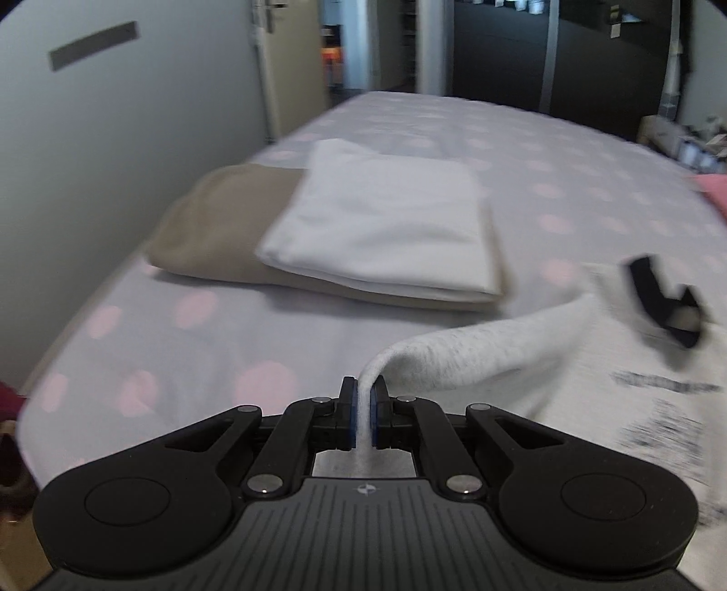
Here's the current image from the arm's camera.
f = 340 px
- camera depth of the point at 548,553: 3.7 cm
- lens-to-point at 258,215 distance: 43.7 cm
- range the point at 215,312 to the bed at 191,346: 5.7 cm
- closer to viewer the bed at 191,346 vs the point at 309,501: The point at 309,501
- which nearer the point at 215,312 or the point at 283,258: The point at 283,258
